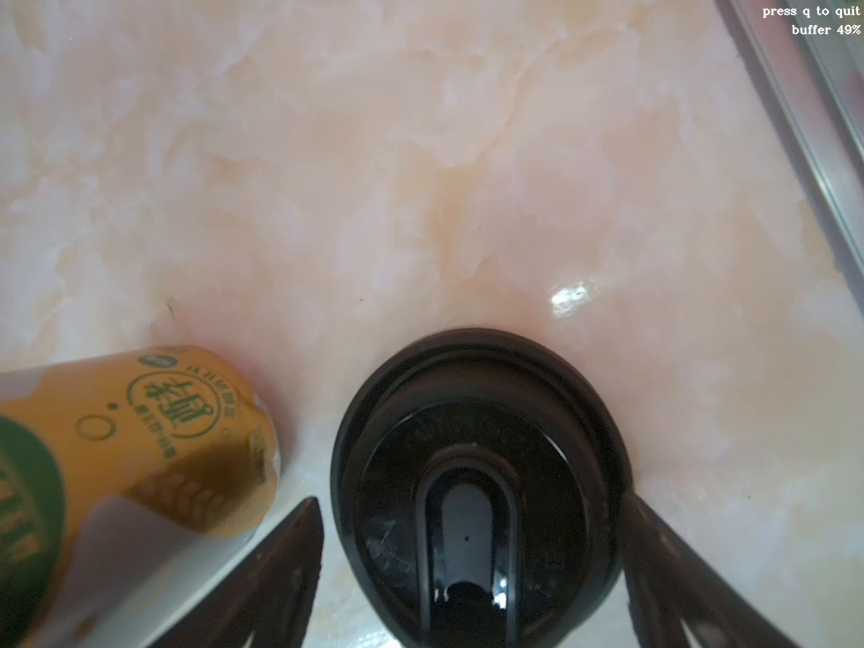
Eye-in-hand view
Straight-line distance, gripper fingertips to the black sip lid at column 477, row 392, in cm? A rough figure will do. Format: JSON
{"result_cm": 3}
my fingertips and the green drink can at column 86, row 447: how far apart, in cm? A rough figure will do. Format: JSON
{"result_cm": 8}
